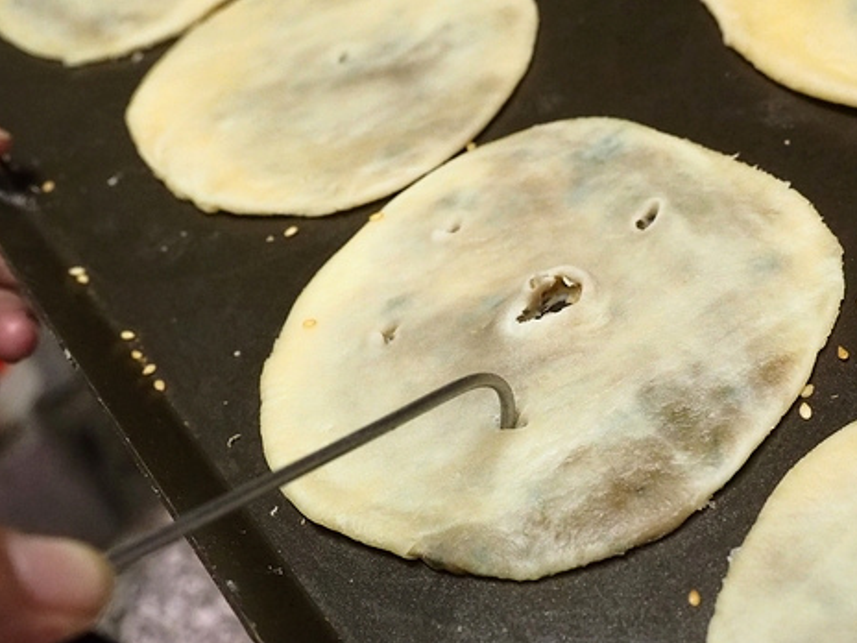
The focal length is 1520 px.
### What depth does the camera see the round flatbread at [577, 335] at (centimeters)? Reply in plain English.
I'd say 30.4 centimeters.

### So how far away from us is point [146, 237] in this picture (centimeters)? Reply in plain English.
Maybe 36.5 centimeters.

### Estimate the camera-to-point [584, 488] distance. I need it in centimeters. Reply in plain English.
Roughly 28.0 centimeters.

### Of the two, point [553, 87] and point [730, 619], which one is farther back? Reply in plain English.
Point [553, 87] sits farther back.

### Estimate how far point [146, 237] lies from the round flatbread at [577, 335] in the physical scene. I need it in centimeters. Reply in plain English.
I'd say 11.9 centimeters.

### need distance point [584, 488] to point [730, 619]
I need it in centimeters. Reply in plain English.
roughly 3.6 centimeters

